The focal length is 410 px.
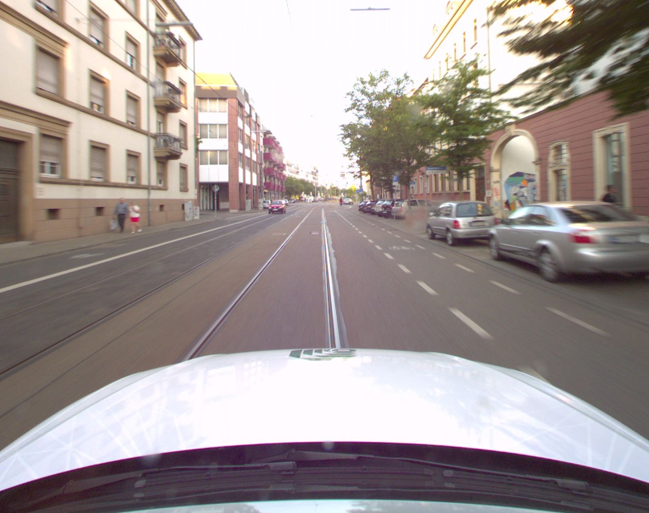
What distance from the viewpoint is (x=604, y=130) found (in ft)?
49.3

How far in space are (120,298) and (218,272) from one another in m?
2.23

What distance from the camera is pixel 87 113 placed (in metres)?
17.3

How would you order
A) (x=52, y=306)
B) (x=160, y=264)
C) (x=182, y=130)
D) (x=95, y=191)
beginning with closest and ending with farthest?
1. (x=52, y=306)
2. (x=160, y=264)
3. (x=95, y=191)
4. (x=182, y=130)

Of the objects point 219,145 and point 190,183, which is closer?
point 190,183

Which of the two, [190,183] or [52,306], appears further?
[190,183]

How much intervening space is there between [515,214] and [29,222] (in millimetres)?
15666

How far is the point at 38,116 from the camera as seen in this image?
46.4ft

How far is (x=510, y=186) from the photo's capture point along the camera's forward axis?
25.6 m

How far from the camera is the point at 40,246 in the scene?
14212 mm

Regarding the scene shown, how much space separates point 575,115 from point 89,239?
20.9 metres

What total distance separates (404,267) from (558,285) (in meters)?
2.98

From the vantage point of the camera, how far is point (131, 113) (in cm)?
2185

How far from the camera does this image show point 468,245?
13.1 meters

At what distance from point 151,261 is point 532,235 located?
8956 millimetres

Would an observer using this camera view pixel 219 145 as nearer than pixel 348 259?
No

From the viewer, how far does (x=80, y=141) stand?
16898 millimetres

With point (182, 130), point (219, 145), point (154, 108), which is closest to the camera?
point (154, 108)

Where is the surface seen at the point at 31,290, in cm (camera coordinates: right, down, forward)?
(-535, 59, 750)

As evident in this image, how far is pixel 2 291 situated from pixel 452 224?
1135cm

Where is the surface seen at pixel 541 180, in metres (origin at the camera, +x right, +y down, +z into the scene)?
(10.61, -3.71, 19.74)

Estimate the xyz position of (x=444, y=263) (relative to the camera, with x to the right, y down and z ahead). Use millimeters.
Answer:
(2832, 125, 9797)

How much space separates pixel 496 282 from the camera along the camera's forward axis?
25.0 ft
